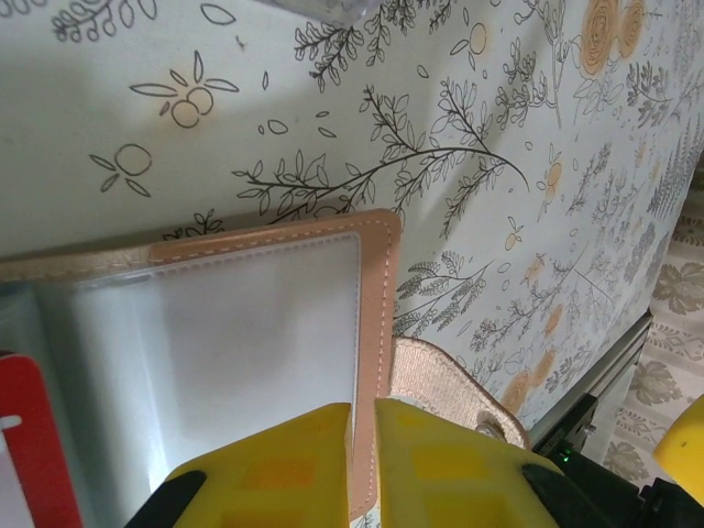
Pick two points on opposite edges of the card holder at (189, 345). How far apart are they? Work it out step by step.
Real span ≈ 8.0 cm
Edges: (62, 406), (390, 360)
Apparent span = √((390 - 62)² + (406 - 360)²) = 331 px
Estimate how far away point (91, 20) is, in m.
0.07
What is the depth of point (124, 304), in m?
0.07
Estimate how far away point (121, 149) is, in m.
0.07
